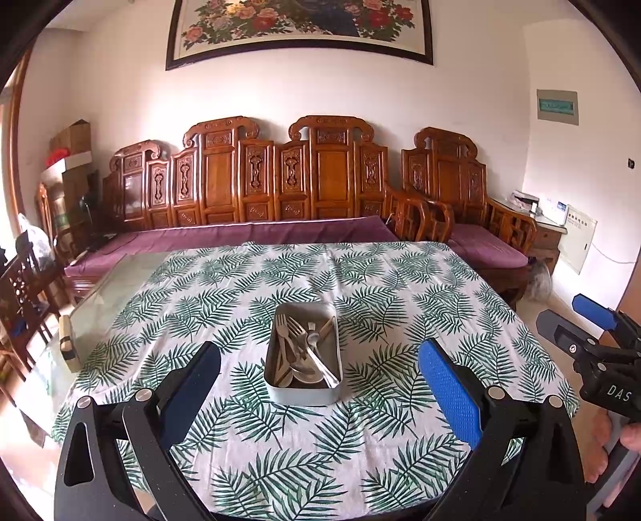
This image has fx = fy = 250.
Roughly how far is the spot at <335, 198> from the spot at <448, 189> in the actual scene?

0.79 m

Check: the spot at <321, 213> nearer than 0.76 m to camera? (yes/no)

no

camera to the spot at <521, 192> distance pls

1.45 m

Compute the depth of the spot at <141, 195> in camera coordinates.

1.34 m

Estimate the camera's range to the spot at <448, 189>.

1.45 m

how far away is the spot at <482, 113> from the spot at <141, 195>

2.58 m

